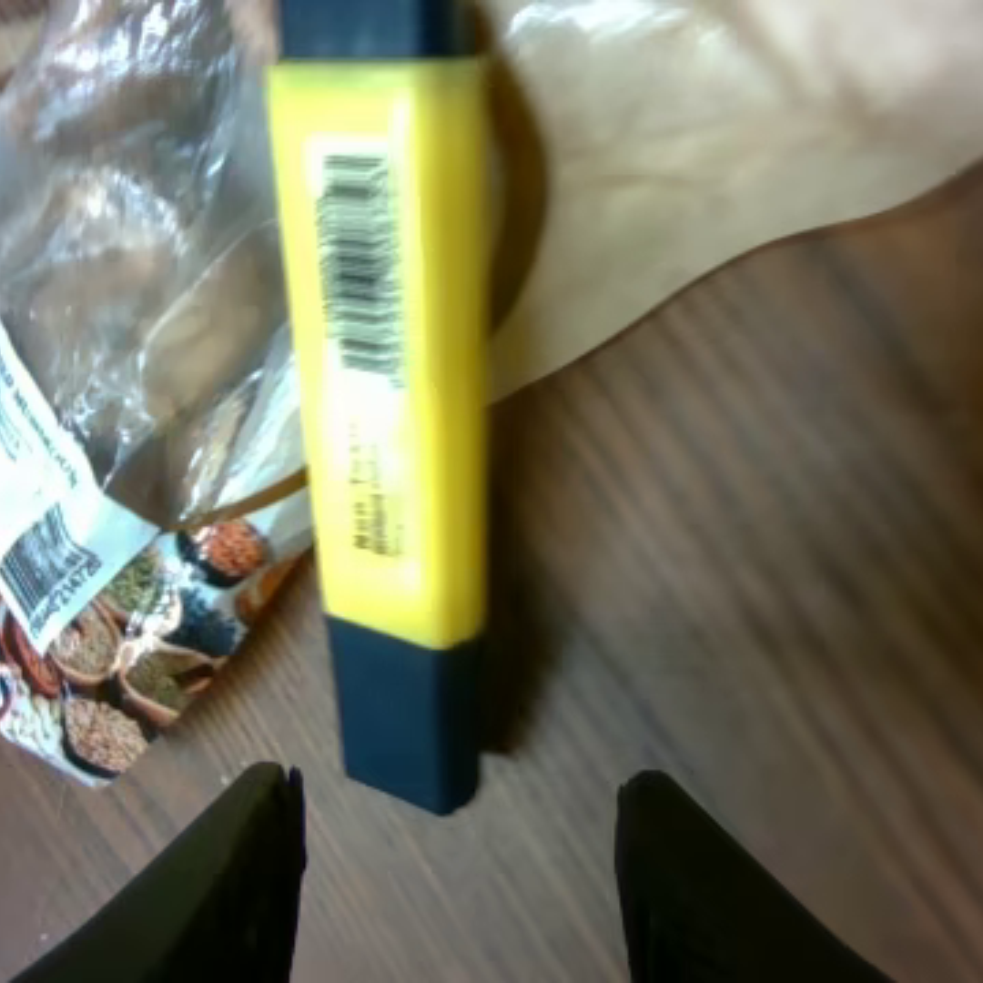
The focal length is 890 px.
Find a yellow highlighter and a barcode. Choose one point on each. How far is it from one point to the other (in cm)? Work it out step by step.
Yellow highlighter: at (375, 80), depth ≈ 10.0 cm
Barcode: at (356, 222), depth ≈ 10.8 cm
Gap in the image plane ≈ 1.4 cm
Depth gap = 10.8 − 10.0 = 0.8 cm
Total distance = √(gap in the image plane² + depth gap²) = √(1.4² + 0.8²) = 1.6 cm
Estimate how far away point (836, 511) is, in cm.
12.0
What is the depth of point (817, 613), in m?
0.122
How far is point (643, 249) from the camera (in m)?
0.126
